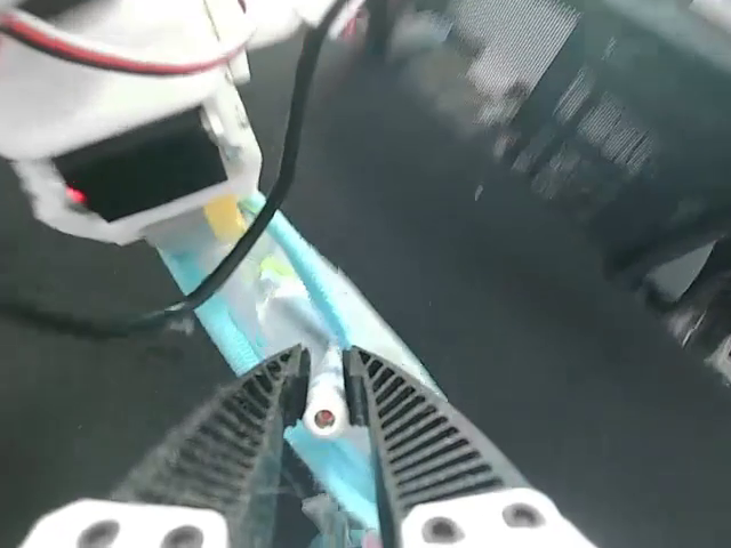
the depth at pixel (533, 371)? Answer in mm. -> 381
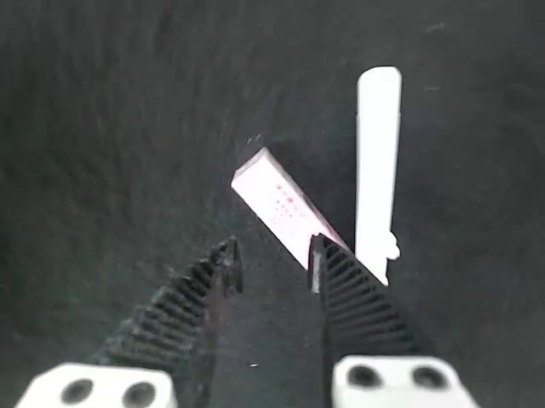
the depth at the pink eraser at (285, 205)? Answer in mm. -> 147
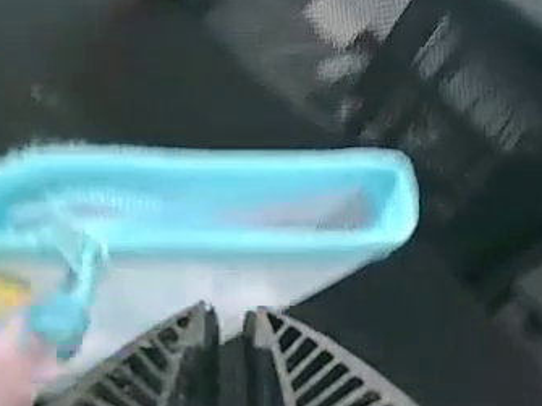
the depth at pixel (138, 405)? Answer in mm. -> 103
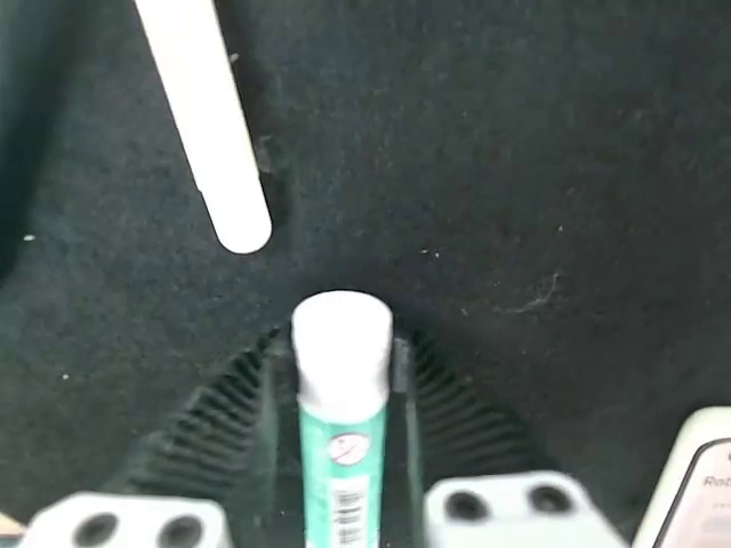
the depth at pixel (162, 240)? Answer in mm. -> 116
